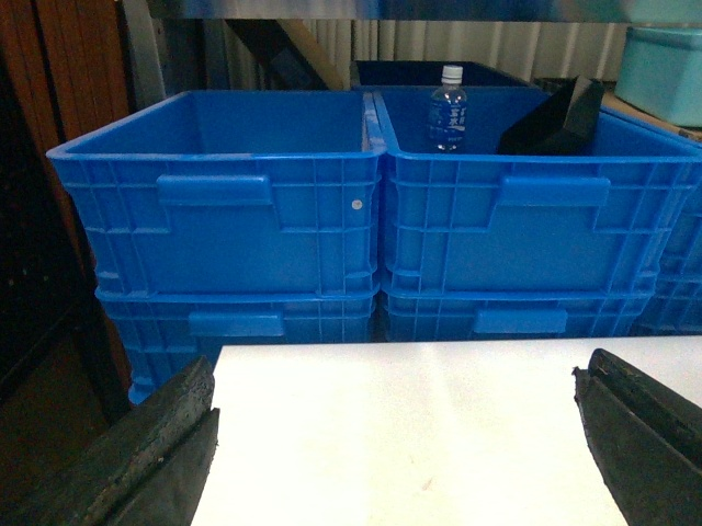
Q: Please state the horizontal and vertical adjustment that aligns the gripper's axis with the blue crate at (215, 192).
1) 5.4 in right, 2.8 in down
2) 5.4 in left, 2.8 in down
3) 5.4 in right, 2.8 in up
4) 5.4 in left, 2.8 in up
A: 2
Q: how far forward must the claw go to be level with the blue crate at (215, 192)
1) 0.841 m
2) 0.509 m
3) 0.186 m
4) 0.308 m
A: 4
